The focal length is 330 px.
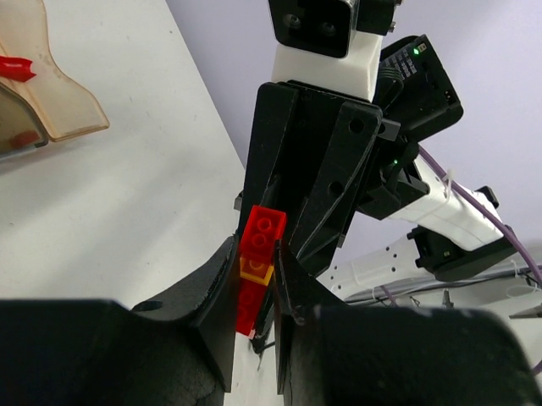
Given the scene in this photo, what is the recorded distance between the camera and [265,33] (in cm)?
72.2

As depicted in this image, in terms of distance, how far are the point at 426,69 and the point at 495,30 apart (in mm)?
553

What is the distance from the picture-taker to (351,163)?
6.55 inches

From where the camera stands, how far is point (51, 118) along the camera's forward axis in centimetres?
36.1

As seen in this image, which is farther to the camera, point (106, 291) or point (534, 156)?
point (534, 156)

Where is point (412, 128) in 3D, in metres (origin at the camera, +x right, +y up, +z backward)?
(0.111, 0.059, -0.257)

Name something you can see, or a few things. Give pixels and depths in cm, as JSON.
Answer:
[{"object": "red lego", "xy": [262, 234], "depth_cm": 14.8}, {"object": "amber bin", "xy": [59, 101], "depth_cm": 34.9}]

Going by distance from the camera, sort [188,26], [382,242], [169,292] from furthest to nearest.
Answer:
[382,242]
[188,26]
[169,292]

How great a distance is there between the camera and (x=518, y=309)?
64.7 cm

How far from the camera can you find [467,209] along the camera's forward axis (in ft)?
1.23

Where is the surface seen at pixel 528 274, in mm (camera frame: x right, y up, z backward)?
(507, -137, -644)

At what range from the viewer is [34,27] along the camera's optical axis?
12.79 inches

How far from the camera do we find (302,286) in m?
0.09

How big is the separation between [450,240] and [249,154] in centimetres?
39.5

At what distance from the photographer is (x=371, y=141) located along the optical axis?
0.16 m

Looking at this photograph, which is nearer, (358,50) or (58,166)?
(358,50)

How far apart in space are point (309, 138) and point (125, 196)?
0.32 m

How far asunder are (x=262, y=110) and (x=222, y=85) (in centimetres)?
66.9
